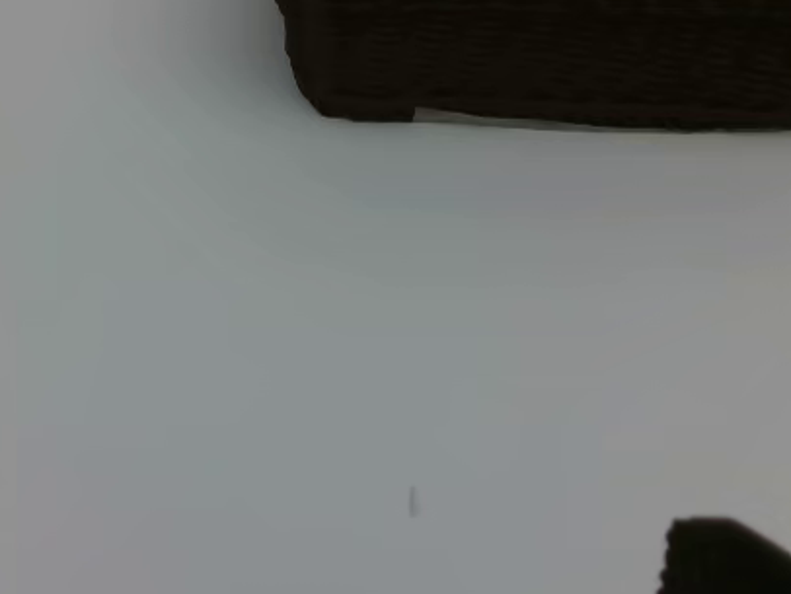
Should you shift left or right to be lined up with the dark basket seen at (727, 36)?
right
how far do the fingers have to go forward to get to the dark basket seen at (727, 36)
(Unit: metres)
0.379 metres
